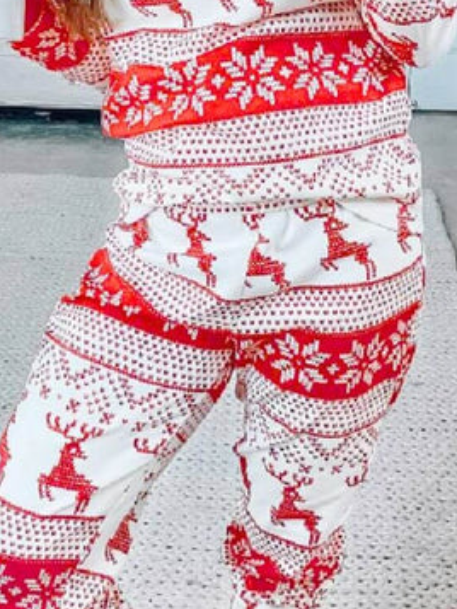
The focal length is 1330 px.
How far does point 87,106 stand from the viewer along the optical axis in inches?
170

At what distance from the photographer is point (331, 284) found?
105cm

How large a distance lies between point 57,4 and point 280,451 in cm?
41

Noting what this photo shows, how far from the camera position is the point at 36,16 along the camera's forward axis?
1.13 m

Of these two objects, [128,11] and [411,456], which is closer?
[128,11]

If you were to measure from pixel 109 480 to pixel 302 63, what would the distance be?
0.36 meters

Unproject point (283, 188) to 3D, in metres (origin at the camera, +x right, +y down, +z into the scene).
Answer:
(0.04, -0.09, 1.01)

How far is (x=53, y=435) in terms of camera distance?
3.46 ft

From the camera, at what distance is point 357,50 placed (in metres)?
1.03

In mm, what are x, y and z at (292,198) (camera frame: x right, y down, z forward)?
(49, -80, 1017)

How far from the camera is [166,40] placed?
3.37 ft

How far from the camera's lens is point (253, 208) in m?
1.02

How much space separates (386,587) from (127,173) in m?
0.93

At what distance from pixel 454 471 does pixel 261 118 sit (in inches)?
50.5

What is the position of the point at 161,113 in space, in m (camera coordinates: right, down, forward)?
(-0.05, -0.15, 1.02)

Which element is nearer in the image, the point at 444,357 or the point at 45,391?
the point at 45,391

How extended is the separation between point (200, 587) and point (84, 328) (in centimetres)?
85

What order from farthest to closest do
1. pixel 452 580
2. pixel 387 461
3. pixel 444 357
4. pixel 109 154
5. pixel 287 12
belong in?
pixel 109 154
pixel 444 357
pixel 387 461
pixel 452 580
pixel 287 12

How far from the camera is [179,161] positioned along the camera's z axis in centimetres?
102

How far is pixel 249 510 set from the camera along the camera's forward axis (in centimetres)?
117

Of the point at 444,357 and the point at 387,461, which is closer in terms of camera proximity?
the point at 387,461

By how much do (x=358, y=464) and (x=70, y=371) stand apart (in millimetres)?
266

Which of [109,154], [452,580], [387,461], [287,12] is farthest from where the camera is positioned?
[109,154]
